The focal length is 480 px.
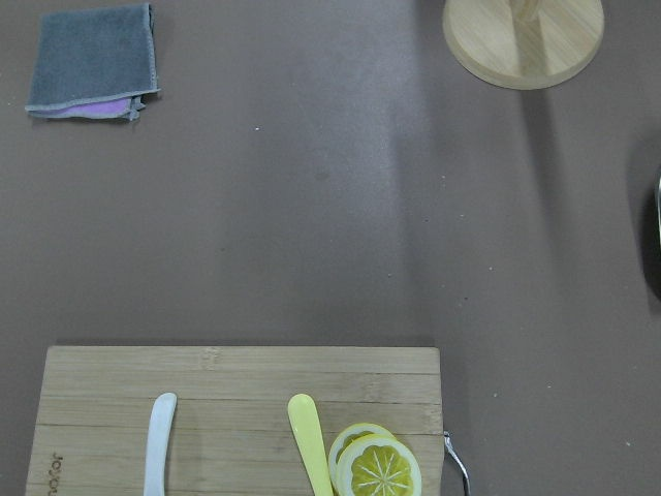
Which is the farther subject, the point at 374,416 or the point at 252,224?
the point at 252,224

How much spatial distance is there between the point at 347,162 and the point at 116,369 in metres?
0.268

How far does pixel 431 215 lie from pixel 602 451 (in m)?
0.225

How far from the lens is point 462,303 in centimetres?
39.9

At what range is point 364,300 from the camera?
407 millimetres

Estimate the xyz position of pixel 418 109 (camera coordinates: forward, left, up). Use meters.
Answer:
(0.449, -0.082, 0.129)

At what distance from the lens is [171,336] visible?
0.415 metres

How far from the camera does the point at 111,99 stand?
0.473 meters

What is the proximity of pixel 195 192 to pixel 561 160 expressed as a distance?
333mm

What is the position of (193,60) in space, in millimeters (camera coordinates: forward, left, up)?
(486, 141, 190)

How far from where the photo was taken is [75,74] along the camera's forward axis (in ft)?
1.584

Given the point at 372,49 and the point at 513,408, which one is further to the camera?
the point at 372,49

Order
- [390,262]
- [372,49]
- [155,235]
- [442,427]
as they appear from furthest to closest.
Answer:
[372,49], [155,235], [390,262], [442,427]

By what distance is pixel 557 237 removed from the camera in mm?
406

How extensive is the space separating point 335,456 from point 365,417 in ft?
0.116

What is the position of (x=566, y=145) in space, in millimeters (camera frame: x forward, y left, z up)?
(427, -210, 91)

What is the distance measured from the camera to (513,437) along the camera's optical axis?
1.209ft

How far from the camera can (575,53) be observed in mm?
437

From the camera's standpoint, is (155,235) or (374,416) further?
(155,235)

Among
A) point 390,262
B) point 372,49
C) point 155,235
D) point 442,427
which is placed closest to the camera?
point 442,427

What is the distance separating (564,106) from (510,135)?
0.188 feet

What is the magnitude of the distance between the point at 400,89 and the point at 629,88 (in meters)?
0.208

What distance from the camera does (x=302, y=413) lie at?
364 mm
